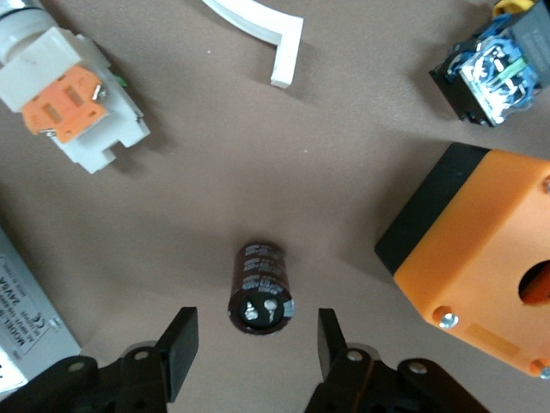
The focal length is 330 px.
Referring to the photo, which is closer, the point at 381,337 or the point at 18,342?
the point at 18,342

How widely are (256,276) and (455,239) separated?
8.8 centimetres

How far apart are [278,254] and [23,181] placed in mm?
137

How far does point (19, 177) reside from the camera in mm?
168

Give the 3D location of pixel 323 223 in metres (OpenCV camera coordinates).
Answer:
(0.026, 0.007, 0.187)

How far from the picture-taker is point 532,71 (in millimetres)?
141

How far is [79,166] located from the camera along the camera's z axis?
0.168 meters

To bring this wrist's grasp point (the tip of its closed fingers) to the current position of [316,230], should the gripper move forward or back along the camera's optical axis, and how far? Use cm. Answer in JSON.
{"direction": "forward", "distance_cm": 2.4}

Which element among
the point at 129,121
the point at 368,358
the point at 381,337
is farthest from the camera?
the point at 381,337

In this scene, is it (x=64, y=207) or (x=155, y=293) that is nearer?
(x=64, y=207)

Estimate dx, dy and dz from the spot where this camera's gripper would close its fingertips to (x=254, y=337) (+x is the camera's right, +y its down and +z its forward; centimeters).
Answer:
(-0.4, 1.8, 4.5)

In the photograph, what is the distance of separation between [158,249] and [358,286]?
0.392 feet

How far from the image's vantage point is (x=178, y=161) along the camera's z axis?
171 millimetres

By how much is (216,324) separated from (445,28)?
20.3cm

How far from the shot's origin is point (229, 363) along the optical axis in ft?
0.705

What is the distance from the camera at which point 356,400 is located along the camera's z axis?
8.5cm

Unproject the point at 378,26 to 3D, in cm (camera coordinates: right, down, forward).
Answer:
(4.8, -8.7, 15.6)

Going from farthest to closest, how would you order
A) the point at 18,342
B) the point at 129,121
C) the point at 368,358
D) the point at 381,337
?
the point at 381,337 → the point at 18,342 → the point at 129,121 → the point at 368,358

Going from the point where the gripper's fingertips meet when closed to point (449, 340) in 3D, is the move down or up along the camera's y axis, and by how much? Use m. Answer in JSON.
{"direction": "down", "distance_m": 0.025}

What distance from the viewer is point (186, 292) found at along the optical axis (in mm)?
196

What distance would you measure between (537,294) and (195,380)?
19.7cm

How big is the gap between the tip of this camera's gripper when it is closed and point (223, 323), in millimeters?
47

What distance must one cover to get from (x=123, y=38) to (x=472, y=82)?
0.514 feet

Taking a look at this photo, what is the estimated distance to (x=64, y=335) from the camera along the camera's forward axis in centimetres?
19.4

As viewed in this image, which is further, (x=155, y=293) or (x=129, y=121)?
(x=155, y=293)

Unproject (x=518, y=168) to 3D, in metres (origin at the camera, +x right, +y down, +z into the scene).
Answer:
(0.094, -0.016, 0.129)

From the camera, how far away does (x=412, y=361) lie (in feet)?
0.358
